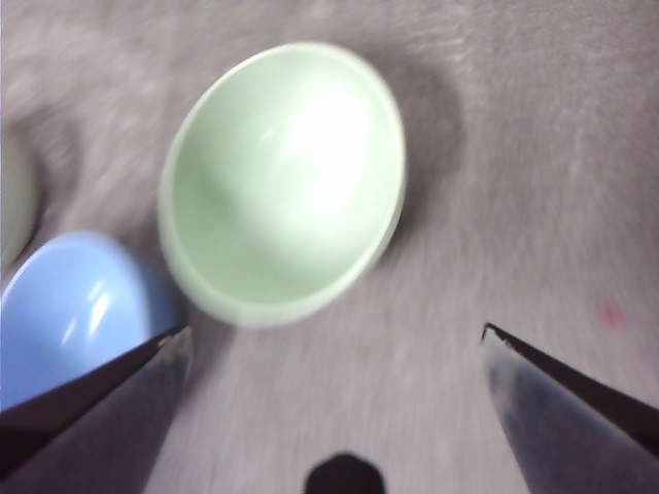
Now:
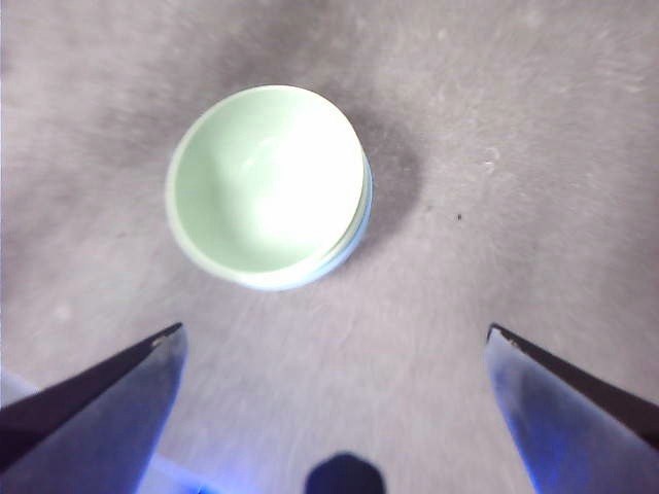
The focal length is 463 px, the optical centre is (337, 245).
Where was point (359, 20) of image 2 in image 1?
[146, 88]
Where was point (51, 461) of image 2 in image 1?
on the gripper
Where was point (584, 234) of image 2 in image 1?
[443, 277]
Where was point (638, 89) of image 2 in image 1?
[460, 56]
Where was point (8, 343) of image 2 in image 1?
out of view
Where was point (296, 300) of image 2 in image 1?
hidden
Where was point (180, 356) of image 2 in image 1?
on the gripper
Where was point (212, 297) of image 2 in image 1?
hidden
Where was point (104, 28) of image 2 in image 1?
out of view
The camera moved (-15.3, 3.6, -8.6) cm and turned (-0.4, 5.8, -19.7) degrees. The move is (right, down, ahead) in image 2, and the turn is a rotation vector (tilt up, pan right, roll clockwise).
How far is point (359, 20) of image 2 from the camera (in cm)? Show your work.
Match in image 1: (146, 88)
Lens distortion: small
Without the rotation = (146, 88) rotated by (0.4, -5.8, 19.7) degrees = (158, 12)
Disparity in x = 158 - 359 = -201 px
Pixels from centre = 158 - 337 = -179 px
Depth = (focal length * move right - pixels from centre * move ahead) / disparity = (463 * (-15.3) - (-179) * (-8.6)) / (-201) = (-7083.9 - 1539.4) / (-201) = -8623.3 / (-201) = 42.9 cm
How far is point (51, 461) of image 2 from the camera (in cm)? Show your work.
Match in image 1: it moves with the camera, so can't triangulate
Depth by eye ~ 5.2 cm
